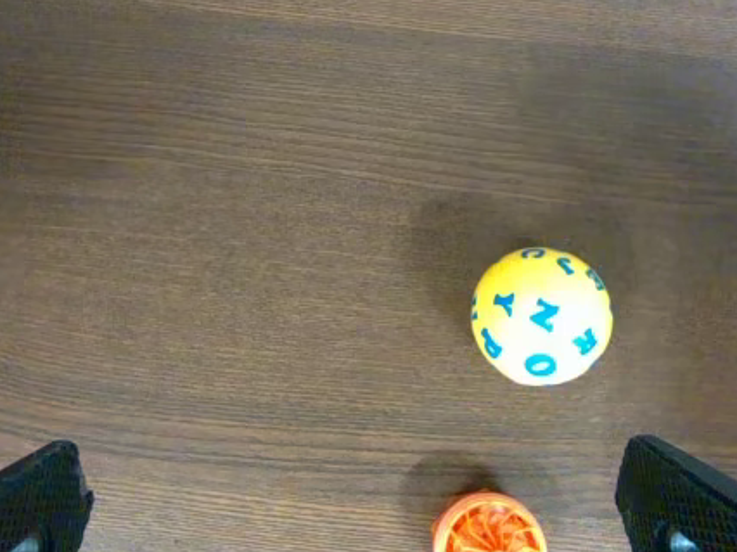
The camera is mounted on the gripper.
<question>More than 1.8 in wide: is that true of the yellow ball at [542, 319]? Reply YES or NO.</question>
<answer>YES</answer>
